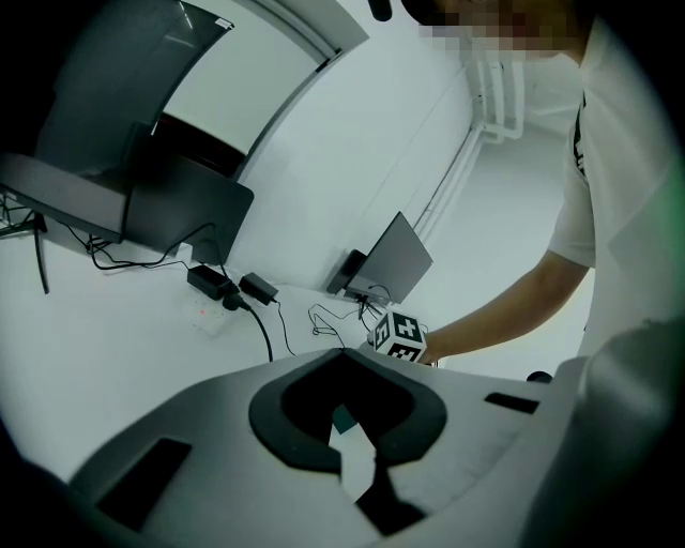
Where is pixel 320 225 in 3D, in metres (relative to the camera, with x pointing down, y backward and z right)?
(-0.197, -0.662, -0.089)

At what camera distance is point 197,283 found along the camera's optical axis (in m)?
0.266

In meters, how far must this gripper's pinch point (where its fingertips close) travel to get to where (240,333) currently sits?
0.287

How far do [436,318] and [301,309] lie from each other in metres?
1.178

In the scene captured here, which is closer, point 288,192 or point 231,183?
point 231,183

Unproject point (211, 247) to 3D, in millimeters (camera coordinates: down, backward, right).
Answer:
(-67, -372, -357)

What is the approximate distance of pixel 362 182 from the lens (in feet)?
2.199

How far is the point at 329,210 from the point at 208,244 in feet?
1.501

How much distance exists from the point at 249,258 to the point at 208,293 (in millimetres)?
293

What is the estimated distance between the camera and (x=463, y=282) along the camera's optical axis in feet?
3.698

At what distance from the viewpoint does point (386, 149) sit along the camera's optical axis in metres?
0.645

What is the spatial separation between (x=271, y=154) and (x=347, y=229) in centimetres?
46.0

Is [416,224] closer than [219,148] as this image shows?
No

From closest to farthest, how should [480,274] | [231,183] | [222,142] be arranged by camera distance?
[231,183], [222,142], [480,274]

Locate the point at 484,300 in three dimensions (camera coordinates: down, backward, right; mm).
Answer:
(219, -1006, 1104)

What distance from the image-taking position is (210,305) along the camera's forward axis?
0.276 metres

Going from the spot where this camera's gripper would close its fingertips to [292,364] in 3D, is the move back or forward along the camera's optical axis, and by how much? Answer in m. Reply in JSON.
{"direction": "back", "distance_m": 0.029}

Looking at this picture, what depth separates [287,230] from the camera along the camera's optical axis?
58.3 centimetres

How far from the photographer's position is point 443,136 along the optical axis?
2.699 ft

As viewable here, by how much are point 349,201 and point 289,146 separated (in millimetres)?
344

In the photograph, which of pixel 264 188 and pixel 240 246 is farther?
pixel 240 246

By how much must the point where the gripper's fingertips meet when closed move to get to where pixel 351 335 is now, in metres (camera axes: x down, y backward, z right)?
(0.175, -0.446, 0.027)

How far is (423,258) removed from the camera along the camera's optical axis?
2.835ft

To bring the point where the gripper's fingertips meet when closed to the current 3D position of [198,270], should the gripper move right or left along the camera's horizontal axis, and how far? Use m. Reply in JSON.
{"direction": "left", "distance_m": 0.313}

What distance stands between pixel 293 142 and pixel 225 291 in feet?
1.539

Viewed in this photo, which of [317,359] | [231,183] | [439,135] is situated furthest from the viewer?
[439,135]

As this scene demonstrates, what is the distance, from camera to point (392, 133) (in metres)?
0.608
